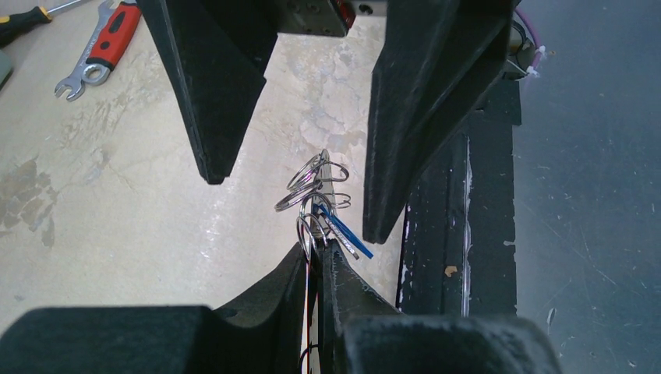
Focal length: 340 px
[request] How far away from the viewer does the surface at [637, 293] sit?
[reply] 322 mm.
[request] What is the distance between the camera and the surface at [75, 86]?
[reply] 423 mm.
[request] How far is the surface at [537, 57] beyond the surface at [409, 224] as seen from the camera?
[reply] 74 mm.
[request] In this image, which is closer: the surface at [108, 170] or the surface at [132, 29]?
[reply] The surface at [108, 170].
[request] I want to know how far the surface at [489, 265] is from the camera.
[reply] 334 mm.
[request] Can you estimate how far the surface at [489, 265] is from the surface at [75, 86]?
[reply] 533 mm.
[request] how far apart the surface at [132, 29] and the surface at [637, 293]
[reply] 668 mm.
